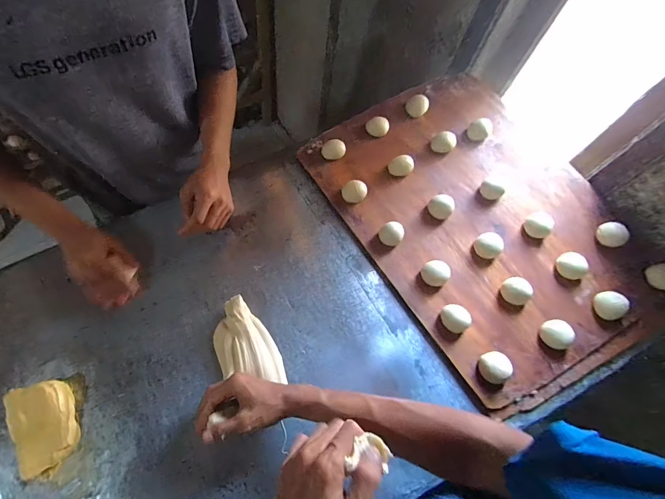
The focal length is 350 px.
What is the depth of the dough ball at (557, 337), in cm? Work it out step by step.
Endpoints: (538, 335), (575, 335)
Real size ≈ 5.7 cm
Size in the image = 575 − 538 = 37 px
Distance = focal length × real size ÷ size in the image = 350 × 5.7 ÷ 37 = 53.9 cm
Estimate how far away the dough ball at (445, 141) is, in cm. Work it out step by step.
Endpoints: (429, 143), (457, 143)
Real size ≈ 5.2 cm
Size in the image = 457 − 429 = 28 px
Distance = focal length × real size ÷ size in the image = 350 × 5.2 ÷ 28 = 65.0 cm
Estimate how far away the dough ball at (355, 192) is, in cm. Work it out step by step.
Endpoints: (340, 192), (367, 192)
Real size ≈ 4.9 cm
Size in the image = 367 − 340 = 27 px
Distance = focal length × real size ÷ size in the image = 350 × 4.9 ÷ 27 = 63.5 cm
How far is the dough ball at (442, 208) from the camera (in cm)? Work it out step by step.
Endpoints: (426, 207), (455, 207)
Real size ≈ 5.1 cm
Size in the image = 455 − 426 = 29 px
Distance = focal length × real size ÷ size in the image = 350 × 5.1 ÷ 29 = 61.6 cm
